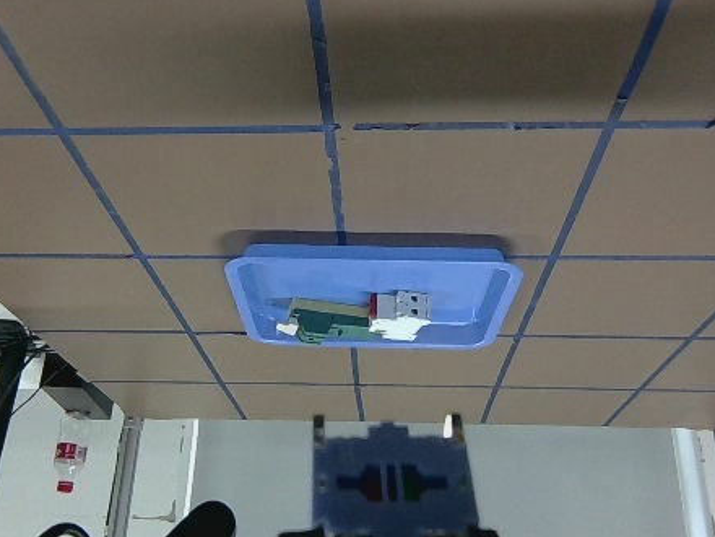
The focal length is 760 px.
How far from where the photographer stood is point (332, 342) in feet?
3.366

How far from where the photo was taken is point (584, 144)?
0.674 m

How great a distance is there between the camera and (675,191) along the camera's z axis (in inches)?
29.05

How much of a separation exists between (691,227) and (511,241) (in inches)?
7.17

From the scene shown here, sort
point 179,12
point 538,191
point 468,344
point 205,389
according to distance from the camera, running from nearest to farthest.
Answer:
point 179,12 → point 538,191 → point 468,344 → point 205,389

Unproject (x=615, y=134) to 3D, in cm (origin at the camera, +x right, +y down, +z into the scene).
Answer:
(22.0, -11.4, 66.1)

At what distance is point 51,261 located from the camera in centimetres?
89.0

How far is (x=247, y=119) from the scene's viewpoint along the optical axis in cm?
64.8

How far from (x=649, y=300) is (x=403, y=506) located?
89.5 cm

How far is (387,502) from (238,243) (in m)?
0.724

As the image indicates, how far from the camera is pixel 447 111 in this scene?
2.088 feet

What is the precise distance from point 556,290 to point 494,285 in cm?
8.8

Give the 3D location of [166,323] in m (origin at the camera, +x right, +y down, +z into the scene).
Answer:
(-0.269, 0.077, 1.055)

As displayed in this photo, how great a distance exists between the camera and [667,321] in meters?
1.023

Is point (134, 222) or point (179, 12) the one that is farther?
point (134, 222)

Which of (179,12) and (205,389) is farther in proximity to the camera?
(205,389)

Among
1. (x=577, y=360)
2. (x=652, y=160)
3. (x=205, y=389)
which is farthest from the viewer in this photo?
(x=205, y=389)

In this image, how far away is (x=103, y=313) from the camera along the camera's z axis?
1.029 metres

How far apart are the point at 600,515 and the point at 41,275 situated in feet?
5.684

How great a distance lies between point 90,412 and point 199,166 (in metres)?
0.966

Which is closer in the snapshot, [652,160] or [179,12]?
[179,12]

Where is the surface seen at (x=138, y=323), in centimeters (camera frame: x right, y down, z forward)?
(-30.9, 7.7, 105.7)

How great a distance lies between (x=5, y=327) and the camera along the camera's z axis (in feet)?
4.090
